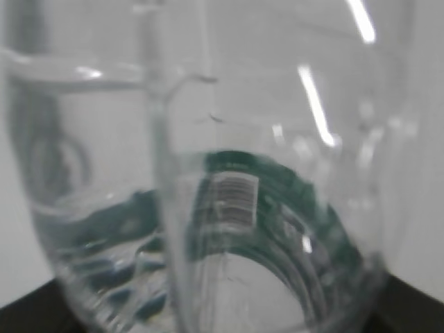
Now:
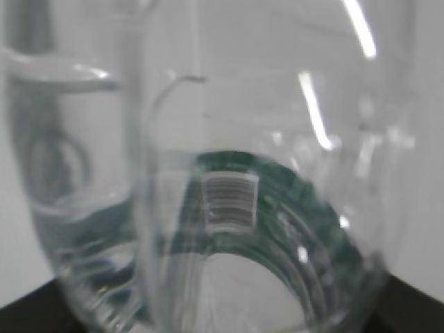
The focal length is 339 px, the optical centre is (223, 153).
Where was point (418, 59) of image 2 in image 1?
[422, 49]
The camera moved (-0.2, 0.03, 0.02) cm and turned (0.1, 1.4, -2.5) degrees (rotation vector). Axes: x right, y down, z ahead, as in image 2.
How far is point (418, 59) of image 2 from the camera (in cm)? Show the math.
Same point in image 1: (422, 49)
Lens distortion: small
With the camera's turn undone = (422, 49) rotated by (-0.1, -1.4, 2.5) degrees = (415, 60)
Disparity in x = 415 - 418 = -3 px, too small to triangulate
Estimated depth ≈ 25.7 cm
